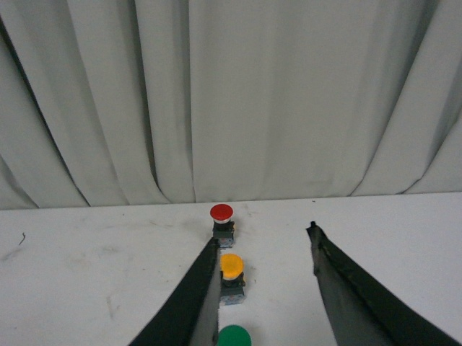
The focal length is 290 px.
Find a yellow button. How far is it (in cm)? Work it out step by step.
Pixel: (232, 262)
Edges: (232, 254), (232, 279)
Size in the image = 279 − 254 = 25 px
Actual size ≈ 3.5 cm
Depth = focal length × actual size / size in the image = 290 × 3.5 / 25 = 40.6 cm
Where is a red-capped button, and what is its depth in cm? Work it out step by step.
Pixel: (221, 212)
Edges: (210, 213), (232, 213)
Size in the image = 232 − 210 = 22 px
Actual size ≈ 3.7 cm
Depth = focal length × actual size / size in the image = 290 × 3.7 / 22 = 48.8 cm
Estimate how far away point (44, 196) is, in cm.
58.7
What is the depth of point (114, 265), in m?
0.48
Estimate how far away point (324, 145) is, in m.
0.52
